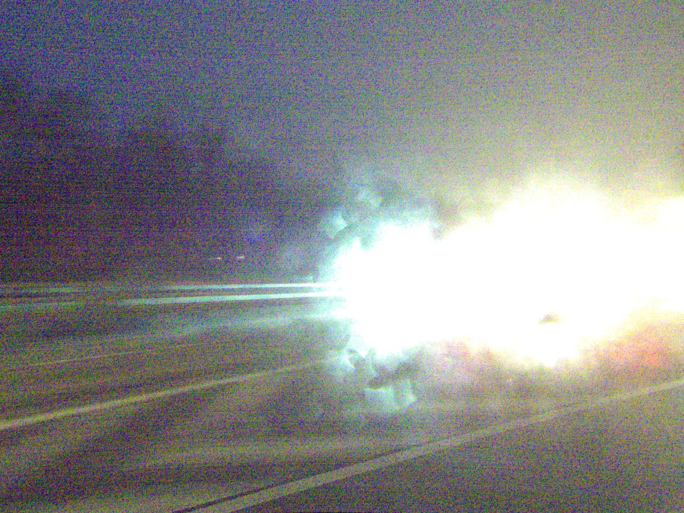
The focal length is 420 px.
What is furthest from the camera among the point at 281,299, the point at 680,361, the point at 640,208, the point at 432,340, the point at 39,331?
the point at 281,299

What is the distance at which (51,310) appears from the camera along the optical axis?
11.6 metres

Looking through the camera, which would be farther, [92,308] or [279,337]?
[92,308]

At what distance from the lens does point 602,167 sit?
10.4 m

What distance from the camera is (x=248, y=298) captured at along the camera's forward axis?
54.1ft

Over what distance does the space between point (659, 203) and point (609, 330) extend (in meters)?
3.27

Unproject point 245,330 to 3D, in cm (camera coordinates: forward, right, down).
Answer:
(1134, -263, 192)

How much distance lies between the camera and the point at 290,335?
10375 millimetres

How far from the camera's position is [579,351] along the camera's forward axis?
6.76 m

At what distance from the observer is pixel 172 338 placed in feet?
33.0

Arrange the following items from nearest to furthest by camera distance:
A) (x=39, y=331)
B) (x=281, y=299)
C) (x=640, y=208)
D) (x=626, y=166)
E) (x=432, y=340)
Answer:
(x=432, y=340) < (x=640, y=208) < (x=626, y=166) < (x=39, y=331) < (x=281, y=299)

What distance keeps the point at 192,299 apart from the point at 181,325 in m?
2.32

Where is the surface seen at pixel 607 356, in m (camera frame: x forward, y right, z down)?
(6.60, 4.09, 1.49)

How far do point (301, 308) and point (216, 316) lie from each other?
4173 mm

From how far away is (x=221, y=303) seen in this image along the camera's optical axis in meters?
15.5

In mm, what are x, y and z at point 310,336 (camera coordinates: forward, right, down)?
(10291, -796, 1880)

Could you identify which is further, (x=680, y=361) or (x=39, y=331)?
(x=39, y=331)

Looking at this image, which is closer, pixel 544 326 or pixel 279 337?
pixel 279 337

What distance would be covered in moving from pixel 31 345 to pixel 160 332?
2.89m

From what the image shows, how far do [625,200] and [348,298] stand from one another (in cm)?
1302

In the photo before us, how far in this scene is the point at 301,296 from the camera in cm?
1847

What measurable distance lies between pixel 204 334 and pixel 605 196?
10.6m

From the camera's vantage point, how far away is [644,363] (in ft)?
21.3
